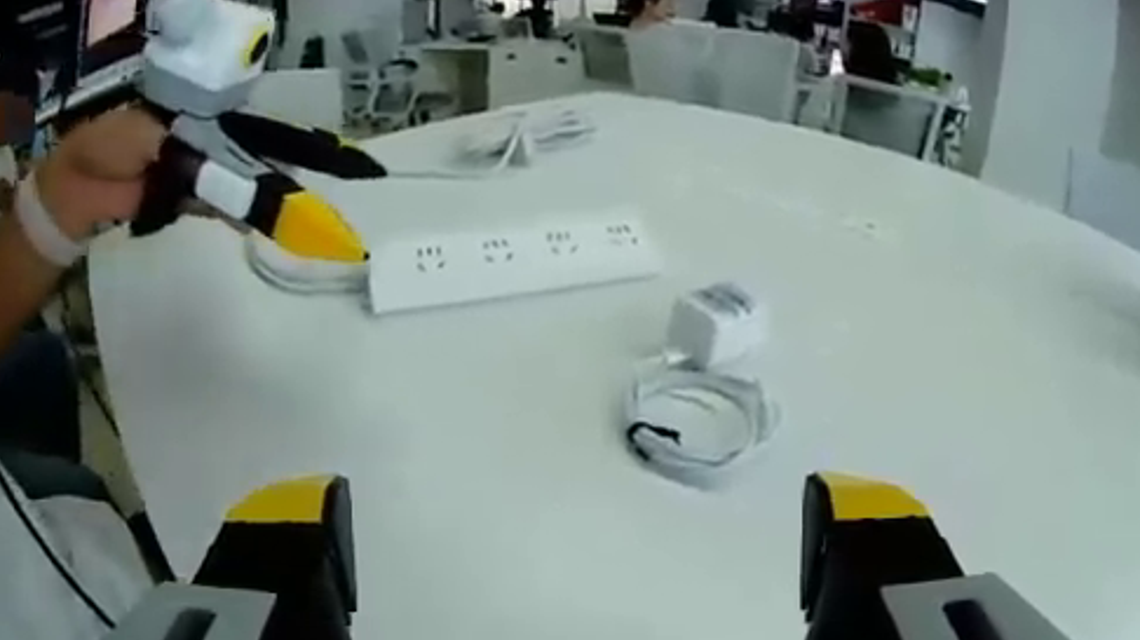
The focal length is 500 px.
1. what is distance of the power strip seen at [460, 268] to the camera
Looks like 318 millimeters.
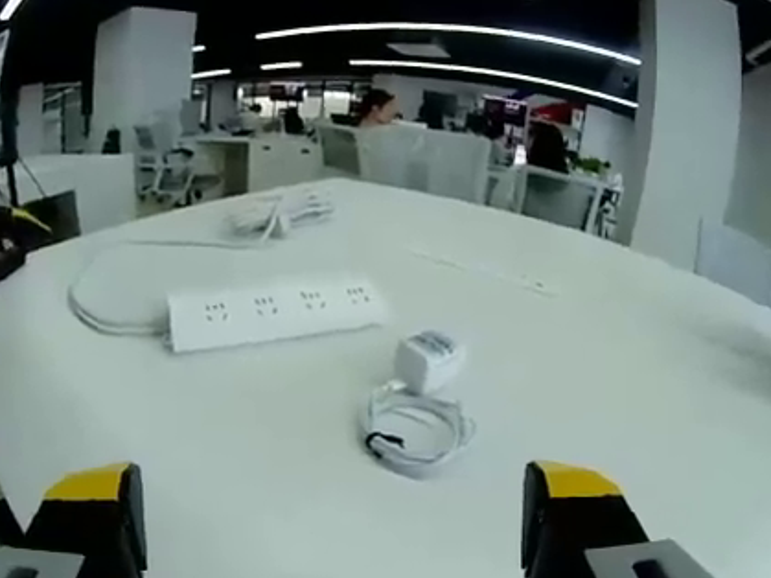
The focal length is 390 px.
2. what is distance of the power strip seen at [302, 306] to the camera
Looks like 360 millimeters.
